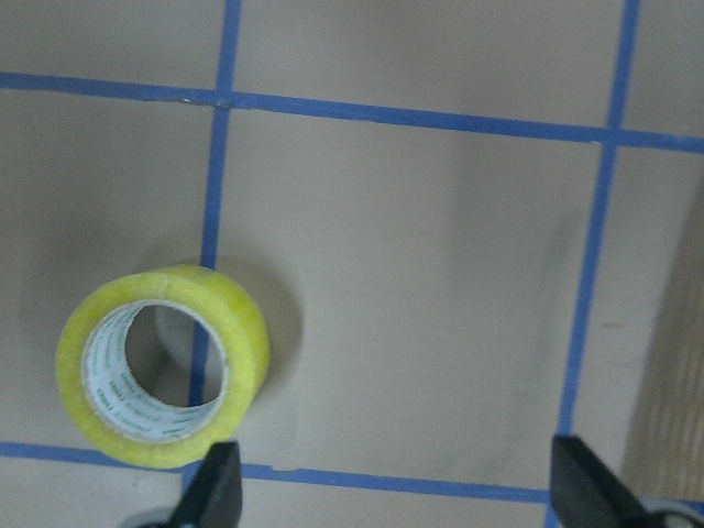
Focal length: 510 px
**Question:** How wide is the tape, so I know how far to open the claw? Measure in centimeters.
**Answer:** The real-world width of the tape is close to 11.8 cm.

